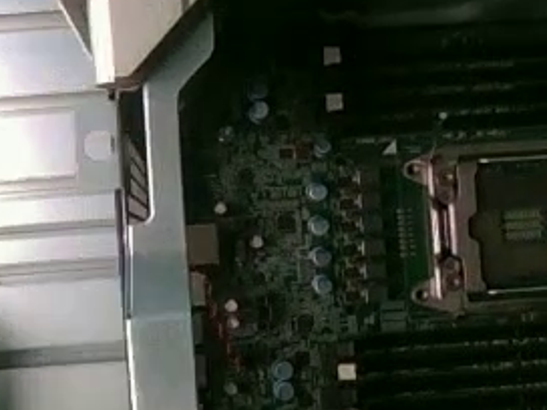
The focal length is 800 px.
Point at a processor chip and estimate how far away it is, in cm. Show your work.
Position in the image: (521, 216)
Edges: (513, 142), (525, 305)
Size in the image = √((525 - 513)² + (305 - 142)²) = 163 px
Real size ≈ 7.3 cm
Distance from the camera = focal length · real size / size in the image = 800 · 7.3 / 163 = 35.8 cm
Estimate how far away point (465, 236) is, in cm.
35.2
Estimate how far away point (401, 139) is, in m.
0.357
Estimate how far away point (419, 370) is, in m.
0.354
